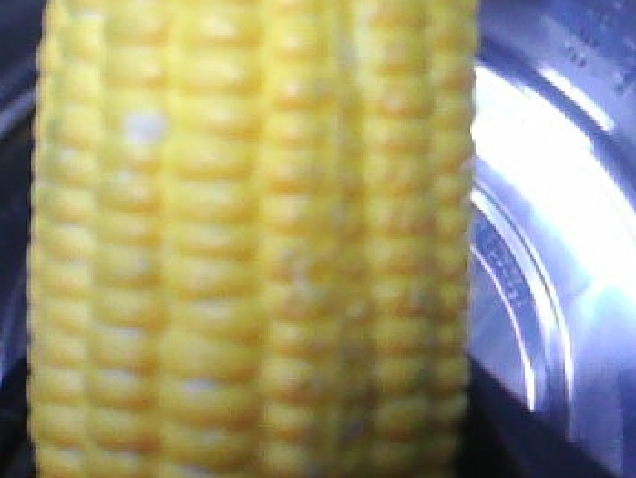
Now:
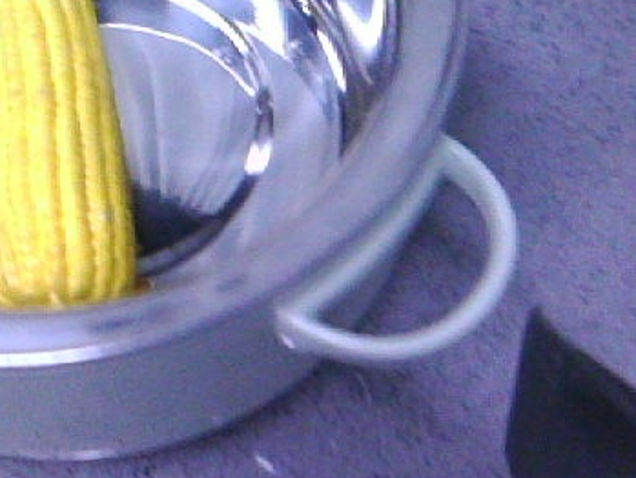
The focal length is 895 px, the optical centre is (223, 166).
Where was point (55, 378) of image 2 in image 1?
out of view
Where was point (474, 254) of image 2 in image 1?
out of view
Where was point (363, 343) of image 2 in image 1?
out of view
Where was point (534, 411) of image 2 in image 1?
on the gripper
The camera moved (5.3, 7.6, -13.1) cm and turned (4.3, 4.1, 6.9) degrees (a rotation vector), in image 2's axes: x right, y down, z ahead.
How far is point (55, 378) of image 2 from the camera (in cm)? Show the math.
Same point in image 1: out of view, so can't triangulate
Depth ~ 22.0 cm
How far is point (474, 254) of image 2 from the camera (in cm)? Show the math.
Same point in image 1: out of view, so can't triangulate
Depth ~ 36.7 cm
